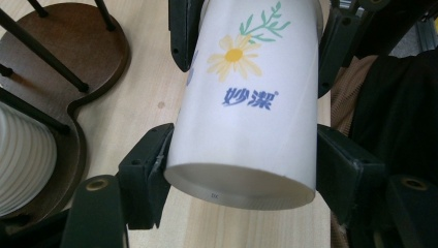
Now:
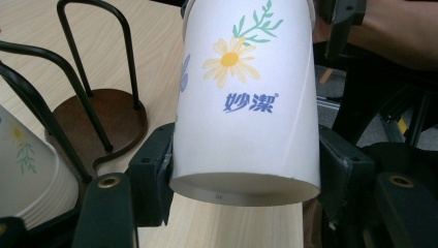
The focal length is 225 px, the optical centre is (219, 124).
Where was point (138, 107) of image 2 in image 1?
[113, 28]
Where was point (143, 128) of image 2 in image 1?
[123, 57]
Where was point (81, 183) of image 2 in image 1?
[57, 135]
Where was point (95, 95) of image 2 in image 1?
[51, 14]
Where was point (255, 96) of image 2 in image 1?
moved
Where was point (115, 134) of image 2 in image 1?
[88, 69]
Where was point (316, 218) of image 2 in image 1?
hidden
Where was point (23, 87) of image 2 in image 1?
out of view
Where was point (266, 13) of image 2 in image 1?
moved
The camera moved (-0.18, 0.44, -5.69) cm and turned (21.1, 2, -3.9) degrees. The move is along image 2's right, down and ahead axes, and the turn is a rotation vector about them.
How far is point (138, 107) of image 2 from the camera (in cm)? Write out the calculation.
In image 1: (113, 28)
Lens distortion: small
Corrected for the turn = (113, 28) rotated by (-21.1, -2, 3.9) degrees = (116, 109)
Disparity in x = 116 - 138 = -22 px
Pixels from centre = 116 - 219 = -103 px
Depth = (focal length · move right - pixels from centre · move ahead) / disparity = (225 · (-0.18) - (-103) · (-5.69)) / (-22) = (-40.5 - 586.07) / (-22) = -626.57 / (-22) = 28.5 cm
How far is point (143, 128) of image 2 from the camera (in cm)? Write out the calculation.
In image 1: (123, 57)
Lens distortion: small
Corrected for the turn = (123, 57) rotated by (-21.1, -2, 3.9) degrees = (120, 135)
Disparity in x = 120 - 143 = -23 px
Pixels from centre = 120 - 219 = -99 px
Depth = (focal length · move right - pixels from centre · move ahead) / disparity = (225 · (-0.18) - (-99) · (-5.69)) / (-23) = (-40.5 - 563.31) / (-23) = -603.81 / (-23) = 26.3 cm
